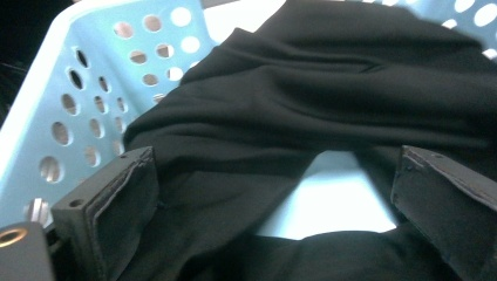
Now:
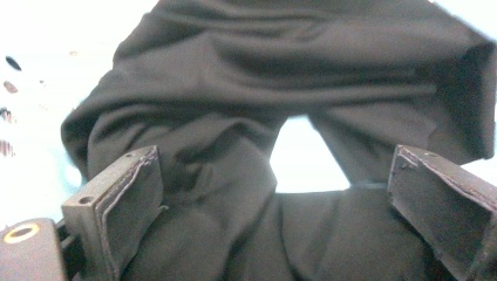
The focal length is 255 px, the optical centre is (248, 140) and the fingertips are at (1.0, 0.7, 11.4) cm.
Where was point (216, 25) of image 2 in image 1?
[276, 62]
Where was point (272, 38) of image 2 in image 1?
[328, 73]
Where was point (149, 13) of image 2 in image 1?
[218, 47]
